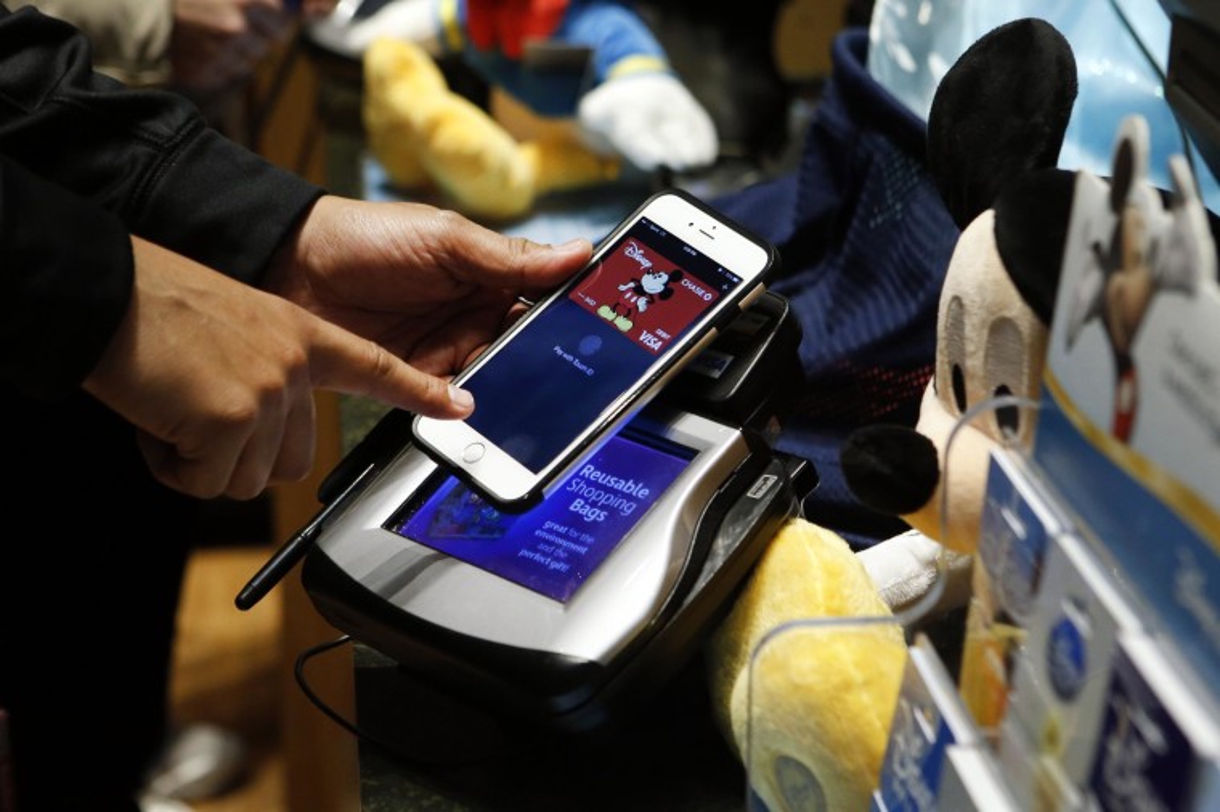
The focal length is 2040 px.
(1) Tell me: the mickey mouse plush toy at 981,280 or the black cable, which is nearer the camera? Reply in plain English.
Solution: I'd say the mickey mouse plush toy.
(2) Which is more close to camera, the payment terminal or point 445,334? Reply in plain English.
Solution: Should be the payment terminal.
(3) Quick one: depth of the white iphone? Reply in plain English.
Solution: I'd estimate 77.1cm.
